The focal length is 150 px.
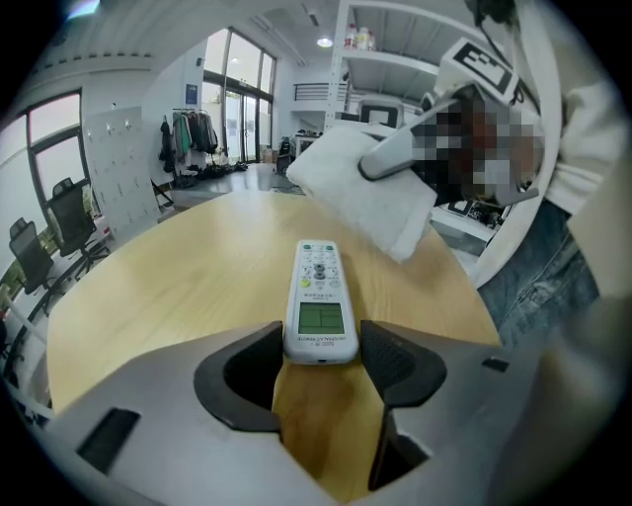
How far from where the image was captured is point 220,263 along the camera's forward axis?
161 millimetres

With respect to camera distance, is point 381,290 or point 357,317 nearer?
point 357,317

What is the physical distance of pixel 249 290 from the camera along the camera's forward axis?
0.445ft

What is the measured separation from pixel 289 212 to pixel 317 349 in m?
0.273

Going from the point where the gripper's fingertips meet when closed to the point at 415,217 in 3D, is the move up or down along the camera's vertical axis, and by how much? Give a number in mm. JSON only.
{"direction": "up", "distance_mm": 81}

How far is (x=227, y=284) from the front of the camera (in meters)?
0.137

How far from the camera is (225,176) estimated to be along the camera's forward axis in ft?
8.876

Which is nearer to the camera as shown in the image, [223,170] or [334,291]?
[334,291]

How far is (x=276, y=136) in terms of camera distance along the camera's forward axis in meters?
4.935

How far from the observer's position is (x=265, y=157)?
4.924 metres

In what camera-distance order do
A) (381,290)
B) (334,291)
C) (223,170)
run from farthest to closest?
(223,170), (381,290), (334,291)

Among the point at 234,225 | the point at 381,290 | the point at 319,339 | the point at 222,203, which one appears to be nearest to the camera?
the point at 319,339

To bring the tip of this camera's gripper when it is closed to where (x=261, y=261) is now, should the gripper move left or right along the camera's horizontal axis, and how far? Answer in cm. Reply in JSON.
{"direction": "left", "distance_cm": 7.8}

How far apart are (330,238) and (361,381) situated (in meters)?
0.185

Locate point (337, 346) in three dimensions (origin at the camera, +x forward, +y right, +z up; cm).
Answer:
(7.9, 1.1, -5.7)

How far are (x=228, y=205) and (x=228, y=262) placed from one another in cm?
24.0

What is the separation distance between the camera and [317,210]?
1.074 ft

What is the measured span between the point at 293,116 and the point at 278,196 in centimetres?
706.9

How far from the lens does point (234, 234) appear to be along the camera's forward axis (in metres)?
0.218

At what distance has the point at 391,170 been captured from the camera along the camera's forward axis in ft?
0.343

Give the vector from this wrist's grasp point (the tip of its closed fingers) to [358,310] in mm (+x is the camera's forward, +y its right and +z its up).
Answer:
(17, 28, -1)

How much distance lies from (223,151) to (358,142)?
16.043ft

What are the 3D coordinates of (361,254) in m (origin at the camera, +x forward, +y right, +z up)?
(0.198, 0.058, -0.005)

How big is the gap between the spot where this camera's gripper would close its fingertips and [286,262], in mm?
89

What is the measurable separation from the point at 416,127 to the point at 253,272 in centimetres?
20.3

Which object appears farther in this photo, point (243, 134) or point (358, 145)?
point (243, 134)

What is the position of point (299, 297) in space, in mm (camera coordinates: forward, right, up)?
(102, -14, -34)
